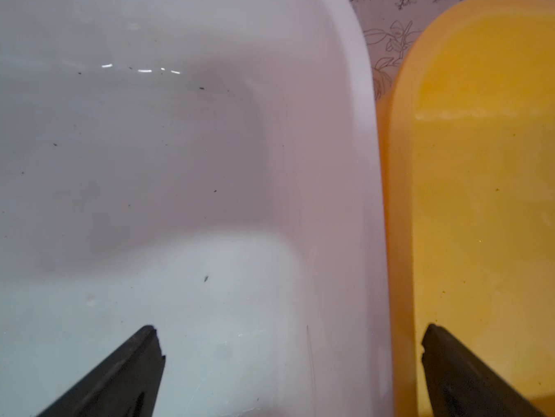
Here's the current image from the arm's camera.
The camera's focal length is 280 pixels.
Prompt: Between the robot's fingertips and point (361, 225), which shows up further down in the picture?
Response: the robot's fingertips

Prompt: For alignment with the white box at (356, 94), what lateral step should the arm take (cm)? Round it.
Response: right: 2

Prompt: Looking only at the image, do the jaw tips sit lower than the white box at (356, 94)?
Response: yes

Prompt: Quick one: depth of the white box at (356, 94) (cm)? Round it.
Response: 8

